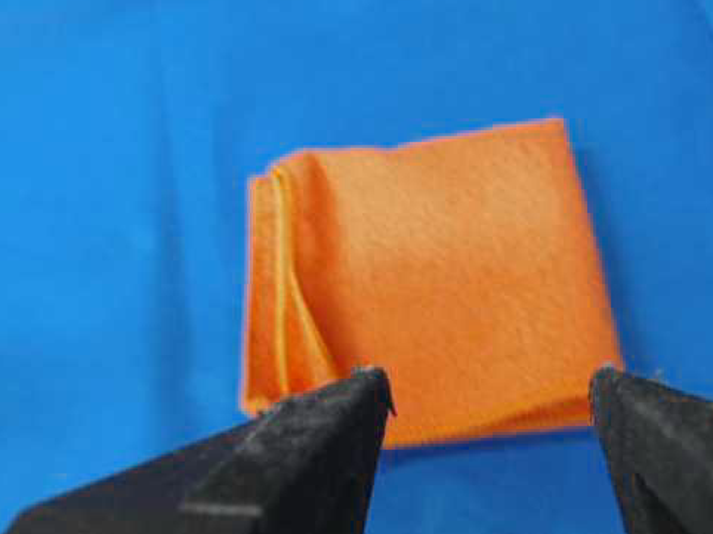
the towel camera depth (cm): 37.7
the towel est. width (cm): 13.8
